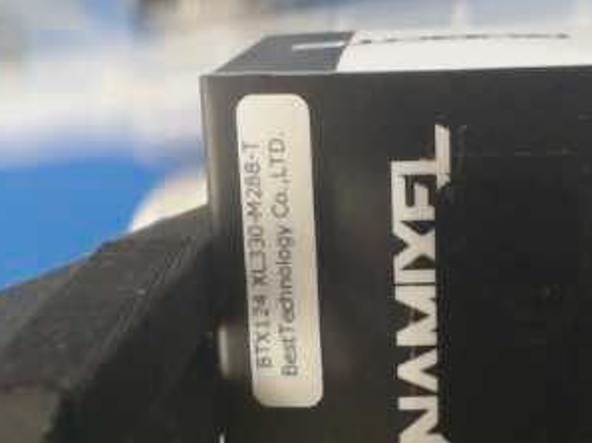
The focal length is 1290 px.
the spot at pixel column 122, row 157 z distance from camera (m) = 0.49
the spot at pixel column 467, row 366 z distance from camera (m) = 0.13
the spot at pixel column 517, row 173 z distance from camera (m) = 0.13
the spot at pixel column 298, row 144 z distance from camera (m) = 0.13
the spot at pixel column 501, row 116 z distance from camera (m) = 0.13
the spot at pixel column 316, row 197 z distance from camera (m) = 0.13
